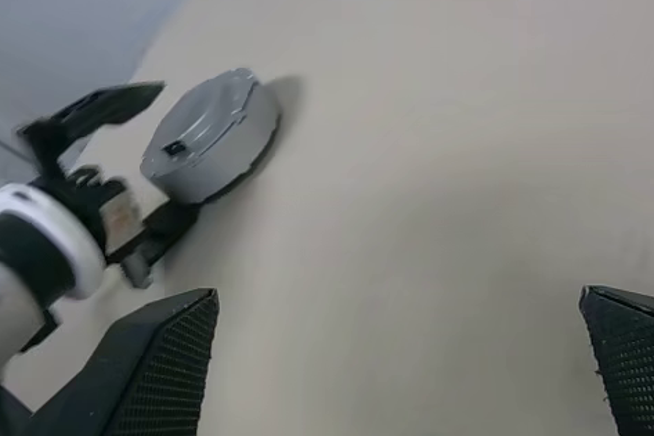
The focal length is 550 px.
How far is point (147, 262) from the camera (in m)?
0.342
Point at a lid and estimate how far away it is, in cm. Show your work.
Pixel: (210, 107)
Opposite edges: (142, 171), (251, 72)
Size in pixels = √((251 − 142)² + (171 − 72)²) = 147 px
Physical size ≈ 9.9 cm
Distance from the camera = focal length × physical size / size in pixels = 550 × 9.9 / 147 = 37.0 cm
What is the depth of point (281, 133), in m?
0.343
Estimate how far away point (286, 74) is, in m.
0.382
